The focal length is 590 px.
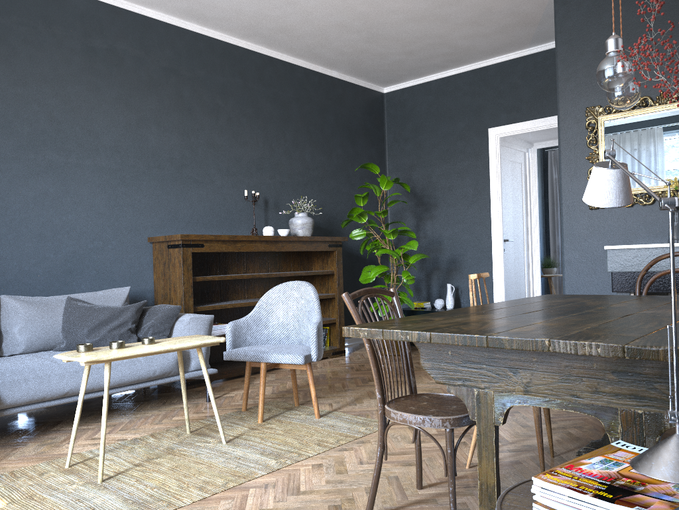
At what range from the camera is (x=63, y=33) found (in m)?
4.21

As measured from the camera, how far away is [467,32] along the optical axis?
5.43 m

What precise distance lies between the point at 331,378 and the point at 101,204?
2.21 meters

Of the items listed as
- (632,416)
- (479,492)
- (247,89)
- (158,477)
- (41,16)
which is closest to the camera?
(632,416)

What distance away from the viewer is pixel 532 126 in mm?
5874

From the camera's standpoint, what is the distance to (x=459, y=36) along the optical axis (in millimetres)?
5519

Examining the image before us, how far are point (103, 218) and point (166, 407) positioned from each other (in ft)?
4.99

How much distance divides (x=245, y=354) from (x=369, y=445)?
98 cm

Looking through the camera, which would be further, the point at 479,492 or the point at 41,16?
the point at 41,16

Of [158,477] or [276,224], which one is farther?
[276,224]

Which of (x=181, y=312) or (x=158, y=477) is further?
(x=181, y=312)

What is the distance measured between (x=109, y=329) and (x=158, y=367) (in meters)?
0.40

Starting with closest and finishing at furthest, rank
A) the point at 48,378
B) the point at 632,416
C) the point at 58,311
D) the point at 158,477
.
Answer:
the point at 632,416 < the point at 158,477 < the point at 48,378 < the point at 58,311

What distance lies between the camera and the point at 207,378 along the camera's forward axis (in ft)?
9.91

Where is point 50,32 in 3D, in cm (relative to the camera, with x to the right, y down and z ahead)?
(-204, -163, 414)

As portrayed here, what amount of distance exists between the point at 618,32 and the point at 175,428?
161 inches

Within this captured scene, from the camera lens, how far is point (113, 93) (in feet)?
14.7

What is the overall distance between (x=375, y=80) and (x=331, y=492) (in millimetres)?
5352

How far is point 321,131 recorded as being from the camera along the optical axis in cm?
625

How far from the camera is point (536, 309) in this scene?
84.4 inches

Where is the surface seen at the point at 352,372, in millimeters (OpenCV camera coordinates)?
(108, 902, 4896)

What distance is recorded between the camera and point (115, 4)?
451 centimetres

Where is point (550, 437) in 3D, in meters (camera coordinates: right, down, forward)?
(0.96, 0.79, 2.67)
